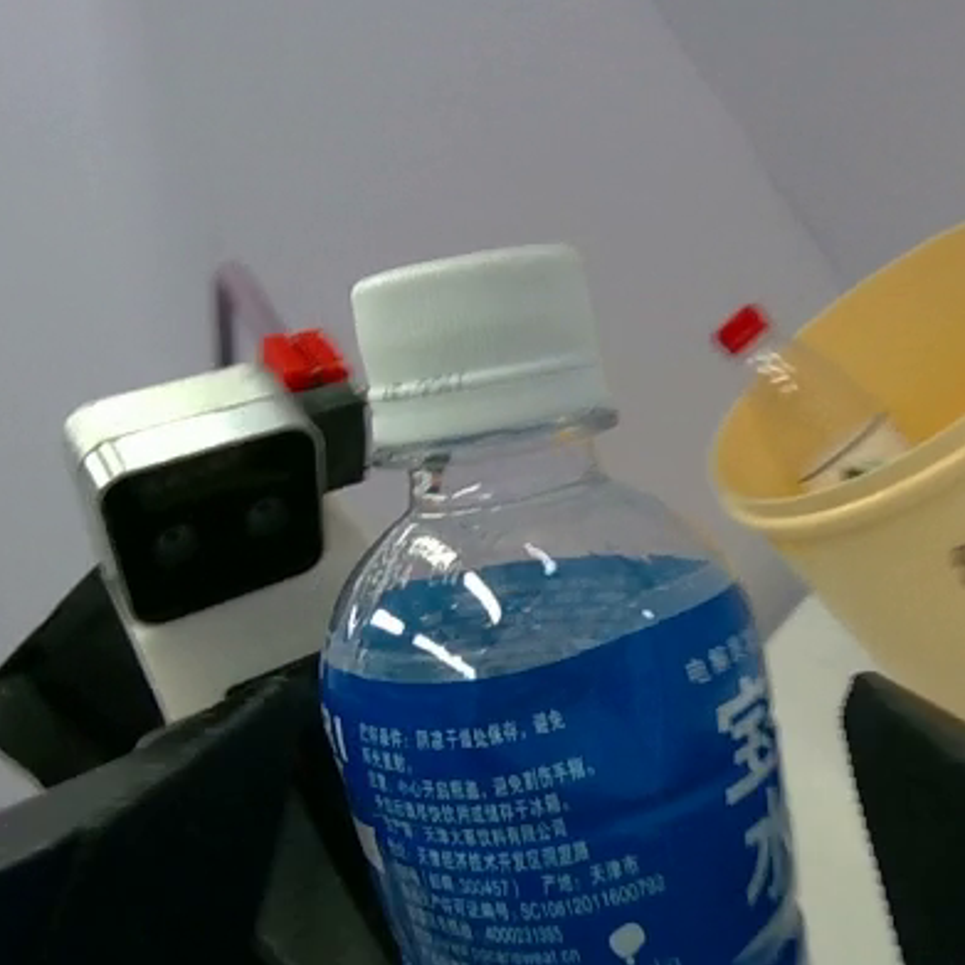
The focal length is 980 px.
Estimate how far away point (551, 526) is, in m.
0.136
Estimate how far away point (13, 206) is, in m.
0.651
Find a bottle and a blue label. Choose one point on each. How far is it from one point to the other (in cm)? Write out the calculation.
Bottle: at (551, 729), depth ≈ 11.9 cm
Blue label: at (573, 823), depth ≈ 12.0 cm
Gap across the image ≈ 1.2 cm
Depth gap = 12.0 - 11.9 = 0.1 cm
Distance = √(gap across the image² + depth gap²) = √(1.2² + 0.1²) = 1.2 cm
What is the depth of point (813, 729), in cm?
72.0
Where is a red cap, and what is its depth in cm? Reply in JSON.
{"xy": [304, 359], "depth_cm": 21.3}
